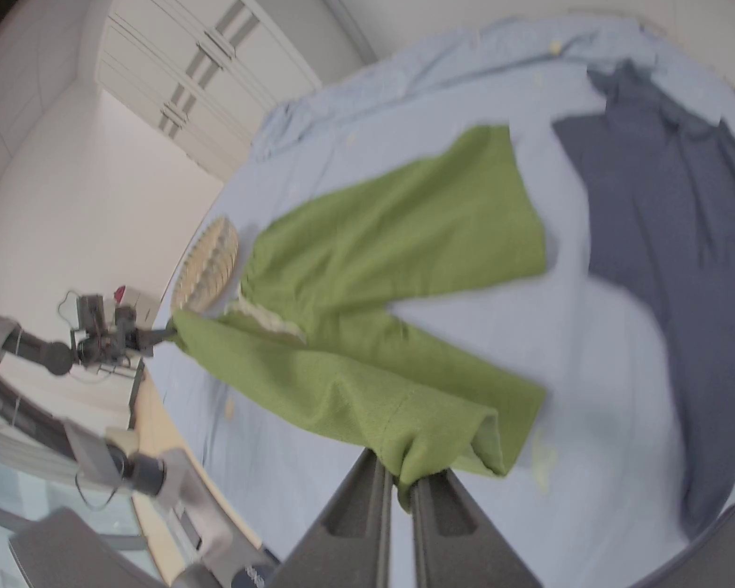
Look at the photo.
Estimate how far from the lens the point at (208, 474) is.
=> 32.4 cm
Figure out whether the point at (389, 152) or the point at (515, 119) is nearer the camera.
=> The point at (515, 119)
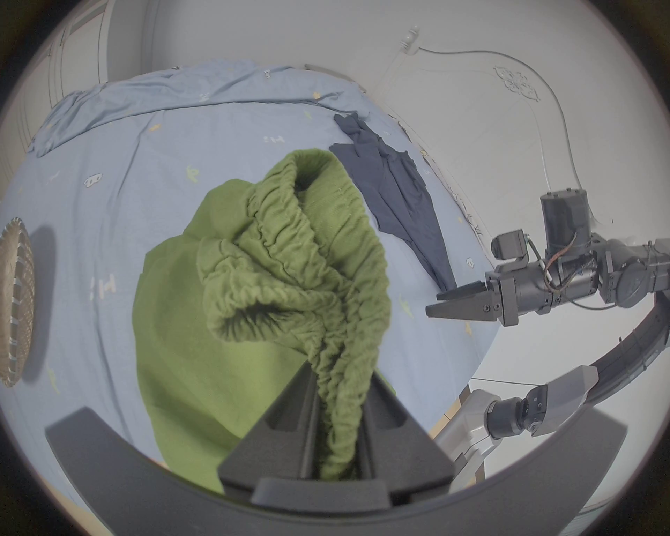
Estimate how far from the lens the point at (476, 264) is.
=> 50.7 cm
Figure out whether the point at (376, 169) or the point at (269, 135) is nearer the camera.
=> The point at (269, 135)
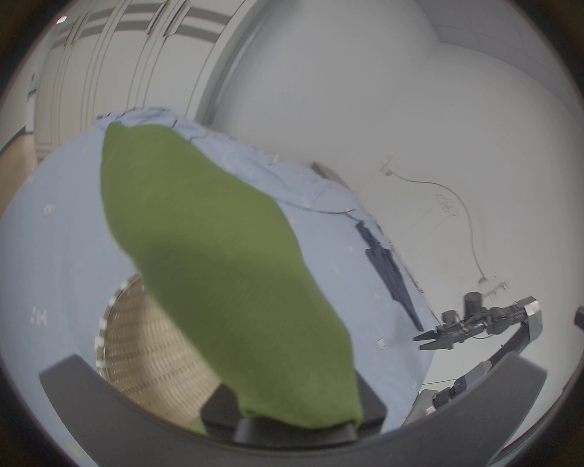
Estimate how far from the lens the point at (383, 109) is.
=> 132.2 cm
Figure out whether the point at (390, 156) or the point at (420, 154) is nearer the camera.
=> The point at (420, 154)
